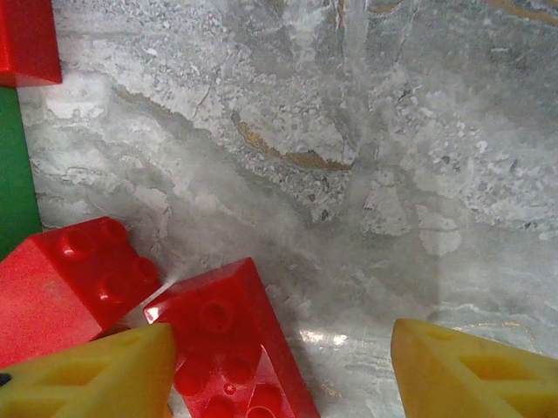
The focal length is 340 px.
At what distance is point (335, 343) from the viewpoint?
0.112 m

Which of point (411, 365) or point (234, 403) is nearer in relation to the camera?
point (411, 365)

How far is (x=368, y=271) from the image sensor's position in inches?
4.22

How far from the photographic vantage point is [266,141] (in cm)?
10.6

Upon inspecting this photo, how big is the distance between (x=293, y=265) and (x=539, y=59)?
0.090 metres

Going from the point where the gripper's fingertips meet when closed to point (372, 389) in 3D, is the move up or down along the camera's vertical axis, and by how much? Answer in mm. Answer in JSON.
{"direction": "down", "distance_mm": 25}

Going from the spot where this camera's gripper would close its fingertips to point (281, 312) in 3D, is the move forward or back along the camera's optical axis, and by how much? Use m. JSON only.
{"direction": "forward", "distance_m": 0.020}

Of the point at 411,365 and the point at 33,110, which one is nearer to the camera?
the point at 411,365

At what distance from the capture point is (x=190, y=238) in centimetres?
11.4

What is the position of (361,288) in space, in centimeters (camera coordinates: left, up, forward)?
(-2.6, -2.5, 10.8)

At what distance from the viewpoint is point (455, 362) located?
0.067 meters

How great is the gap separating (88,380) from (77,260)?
0.034m

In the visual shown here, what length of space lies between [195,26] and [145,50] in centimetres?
1.8

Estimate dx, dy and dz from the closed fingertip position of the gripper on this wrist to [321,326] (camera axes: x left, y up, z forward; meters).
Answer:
(-0.012, -0.003, 0.019)

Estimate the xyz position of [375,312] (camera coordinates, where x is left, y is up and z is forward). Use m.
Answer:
(-0.030, -0.033, 0.109)

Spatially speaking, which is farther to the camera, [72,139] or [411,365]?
[72,139]

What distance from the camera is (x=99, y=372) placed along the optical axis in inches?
2.66

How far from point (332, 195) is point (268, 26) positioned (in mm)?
54

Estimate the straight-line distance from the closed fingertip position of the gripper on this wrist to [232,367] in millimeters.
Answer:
19

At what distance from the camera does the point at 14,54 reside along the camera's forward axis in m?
0.096

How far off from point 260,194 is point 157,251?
4.2 centimetres

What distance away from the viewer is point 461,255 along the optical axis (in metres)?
0.102

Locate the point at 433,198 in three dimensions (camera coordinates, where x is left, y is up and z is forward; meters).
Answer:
(-0.046, 0.003, 0.101)

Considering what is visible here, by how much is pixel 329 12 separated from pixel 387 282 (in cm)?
8.3

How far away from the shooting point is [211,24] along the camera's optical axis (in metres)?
0.103
